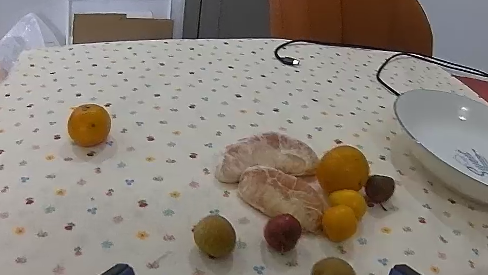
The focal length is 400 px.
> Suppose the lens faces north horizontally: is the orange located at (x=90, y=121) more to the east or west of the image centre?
West.
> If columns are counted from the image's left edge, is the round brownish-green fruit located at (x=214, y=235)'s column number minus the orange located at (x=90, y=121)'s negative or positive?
Positive.
